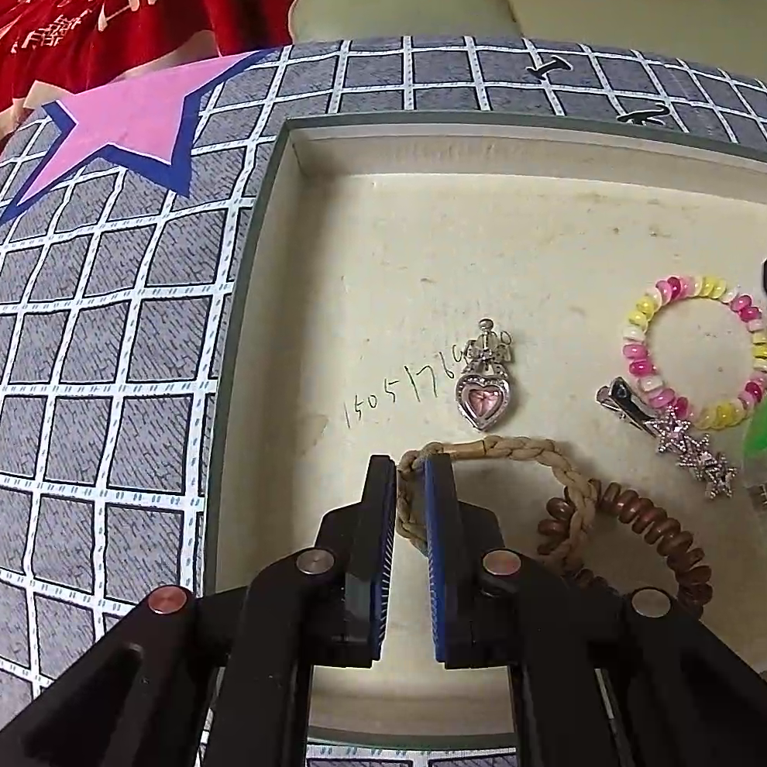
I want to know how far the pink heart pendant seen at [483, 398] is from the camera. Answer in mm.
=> Approximately 152 millimetres.
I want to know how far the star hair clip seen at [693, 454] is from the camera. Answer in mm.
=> Approximately 142 millimetres.
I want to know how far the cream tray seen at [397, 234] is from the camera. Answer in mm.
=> Approximately 186 millimetres.
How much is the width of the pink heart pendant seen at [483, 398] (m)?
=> About 0.017 metres, judging by the image.
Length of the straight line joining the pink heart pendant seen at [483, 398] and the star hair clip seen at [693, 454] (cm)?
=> Somewhere around 7.8 centimetres.
